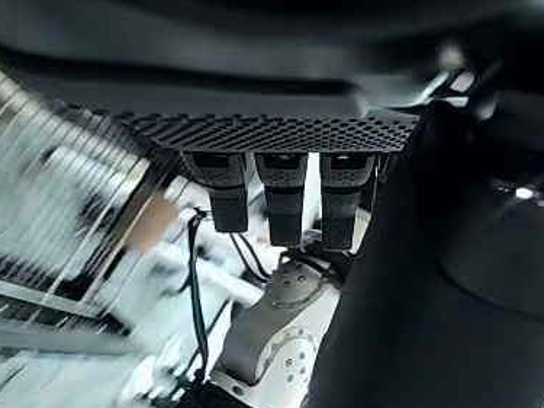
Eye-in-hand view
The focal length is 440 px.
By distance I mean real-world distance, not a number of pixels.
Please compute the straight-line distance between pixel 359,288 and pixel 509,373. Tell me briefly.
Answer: About 2.8 centimeters apart.
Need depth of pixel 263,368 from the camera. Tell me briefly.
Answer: 31.3 centimeters.
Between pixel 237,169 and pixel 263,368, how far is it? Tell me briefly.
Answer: Straight line: 22.1 centimeters.
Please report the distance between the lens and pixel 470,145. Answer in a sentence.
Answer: I'd estimate 6.1 centimeters.
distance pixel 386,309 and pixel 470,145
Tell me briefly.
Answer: Somewhere around 2.9 centimeters.
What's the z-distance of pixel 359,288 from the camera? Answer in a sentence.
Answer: That's 7.8 centimeters.
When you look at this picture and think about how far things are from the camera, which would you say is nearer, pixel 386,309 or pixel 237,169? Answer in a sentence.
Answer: Pixel 386,309 sits closer.
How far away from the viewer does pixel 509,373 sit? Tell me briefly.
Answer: 6.6 centimeters.
